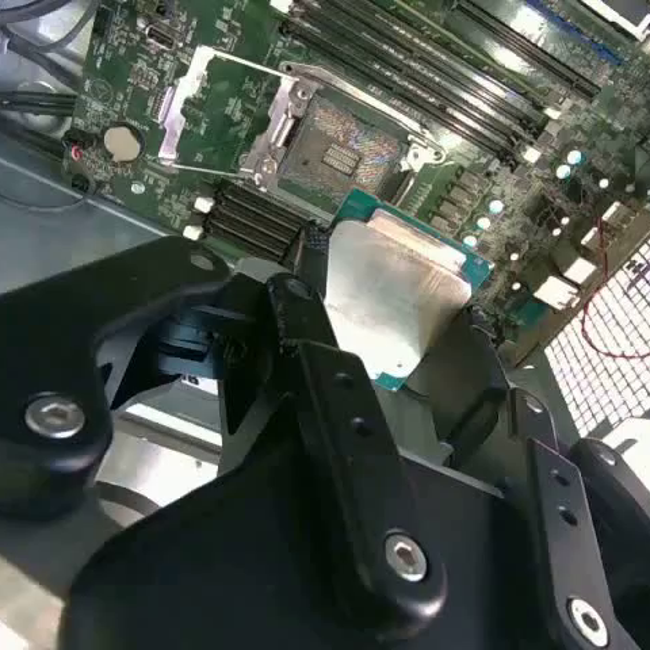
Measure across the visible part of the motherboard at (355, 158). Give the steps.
Real size ≈ 31.6 cm
Edges: (68, 158), (635, 158)
Apparent size = 635 - 68 = 567 px
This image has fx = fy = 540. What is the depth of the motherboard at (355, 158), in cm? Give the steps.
Distance = focal length · real size / apparent size = 540 · 31.6 / 567 = 30.1 cm
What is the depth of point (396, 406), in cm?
32.2
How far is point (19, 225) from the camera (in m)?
0.275
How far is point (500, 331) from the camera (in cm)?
36.2
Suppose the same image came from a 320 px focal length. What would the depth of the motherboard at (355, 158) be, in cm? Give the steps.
Distance = focal length · real size / apparent size = 320 · 31.6 / 567 = 17.8 cm
